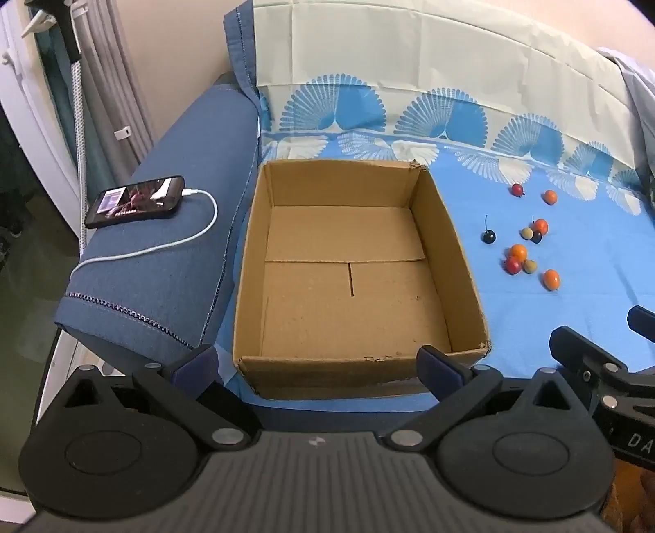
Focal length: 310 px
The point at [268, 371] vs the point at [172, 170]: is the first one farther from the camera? no
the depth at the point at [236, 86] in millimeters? 660
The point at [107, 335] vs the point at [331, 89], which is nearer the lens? point at [107, 335]
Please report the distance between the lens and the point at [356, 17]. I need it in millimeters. 520
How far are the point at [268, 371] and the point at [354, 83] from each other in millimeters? 673
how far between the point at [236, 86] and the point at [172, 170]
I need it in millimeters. 386
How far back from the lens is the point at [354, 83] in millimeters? 637
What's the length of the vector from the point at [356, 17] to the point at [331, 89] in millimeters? 205
